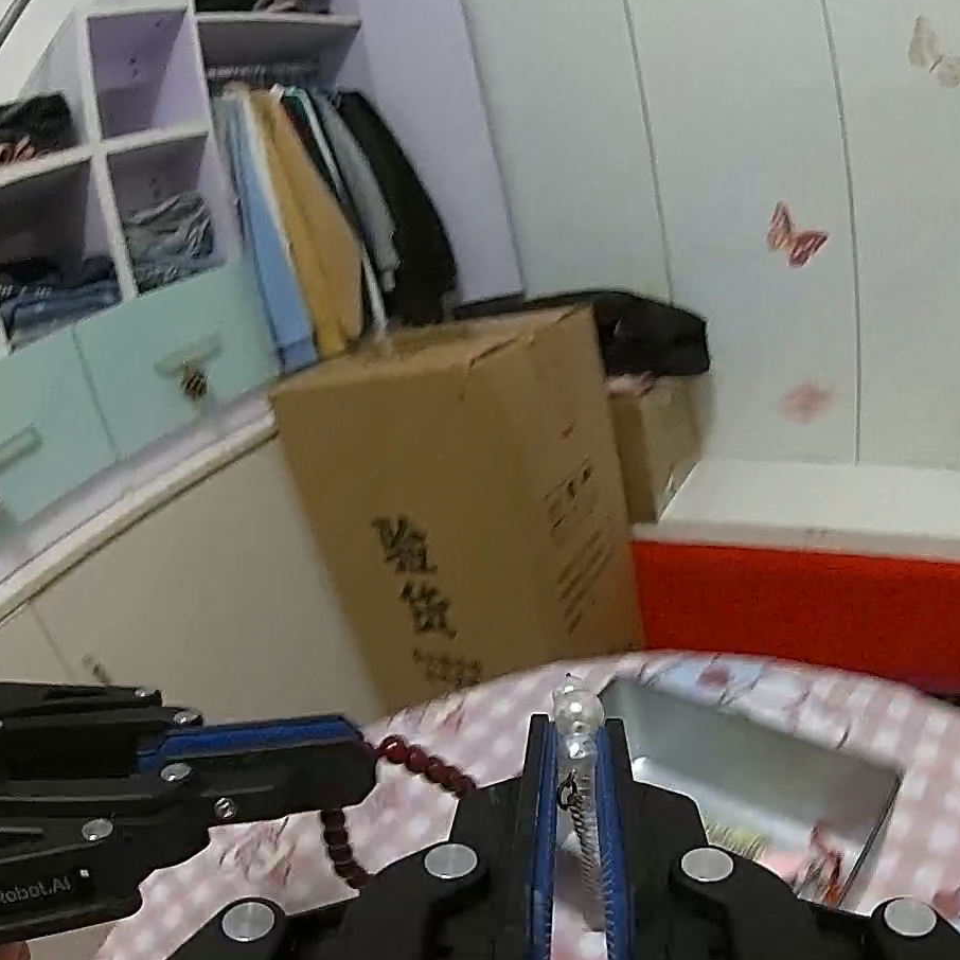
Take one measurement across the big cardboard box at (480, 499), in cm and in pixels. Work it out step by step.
Real span: about 52.1 cm
Edge pixels: (317, 540), (618, 465)
Span in pixels = sqrt((618 - 317)^2 + (540 - 465)^2) = 310 px
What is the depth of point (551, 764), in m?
0.105
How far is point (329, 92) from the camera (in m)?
1.018
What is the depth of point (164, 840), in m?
0.096
